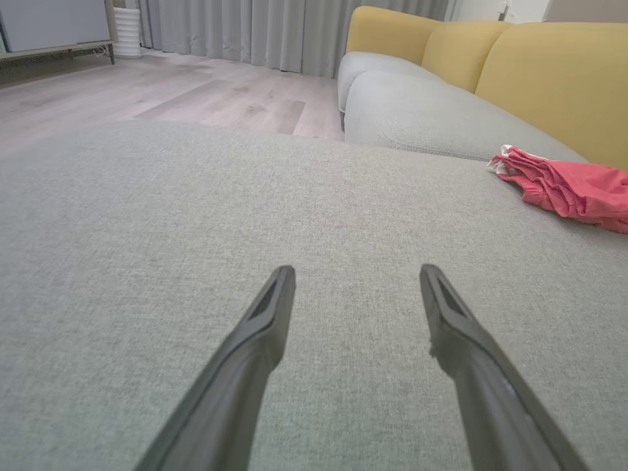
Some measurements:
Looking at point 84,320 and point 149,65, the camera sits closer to point 84,320.
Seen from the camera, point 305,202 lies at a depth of 27.7 cm.
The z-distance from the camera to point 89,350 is 16.2 cm.
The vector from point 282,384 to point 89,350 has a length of 9.4 cm.
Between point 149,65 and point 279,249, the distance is 315.9 cm.
